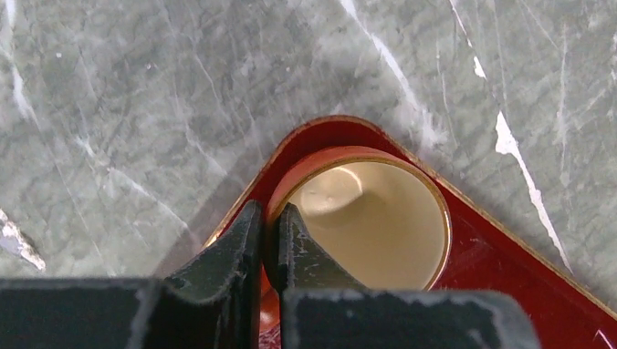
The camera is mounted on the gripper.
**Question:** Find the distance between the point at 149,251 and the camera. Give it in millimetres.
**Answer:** around 188 millimetres

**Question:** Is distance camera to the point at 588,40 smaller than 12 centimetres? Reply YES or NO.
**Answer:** NO

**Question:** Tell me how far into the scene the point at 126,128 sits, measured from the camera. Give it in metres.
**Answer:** around 0.171 metres

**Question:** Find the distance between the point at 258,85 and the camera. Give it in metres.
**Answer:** around 0.173 metres

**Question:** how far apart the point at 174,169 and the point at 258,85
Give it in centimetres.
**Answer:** around 5.5 centimetres

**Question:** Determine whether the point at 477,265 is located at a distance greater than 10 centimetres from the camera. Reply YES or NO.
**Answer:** YES

